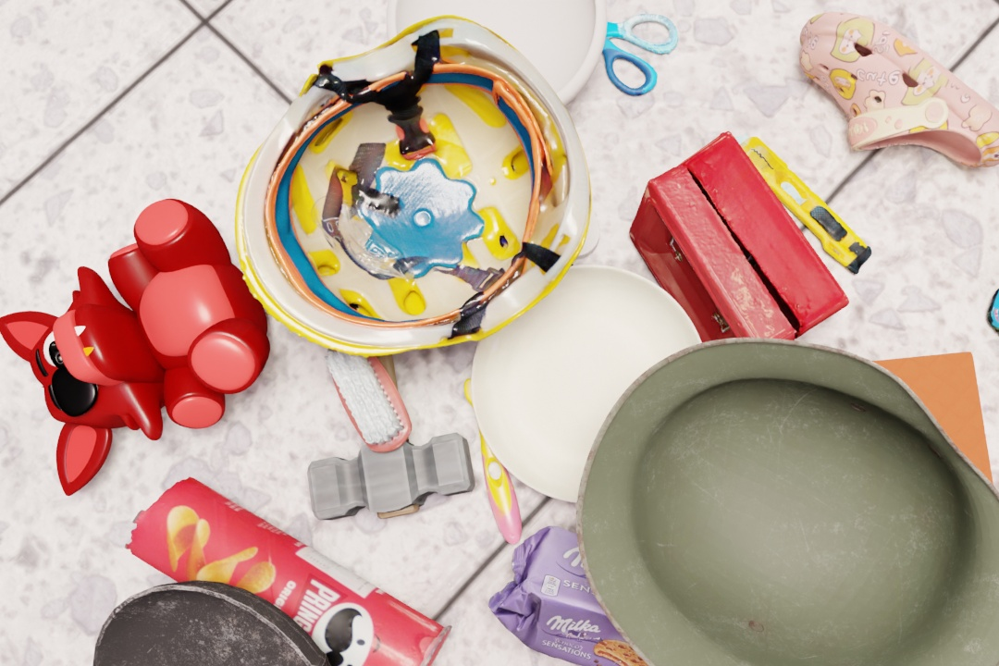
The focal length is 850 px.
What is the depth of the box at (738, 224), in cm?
64.5
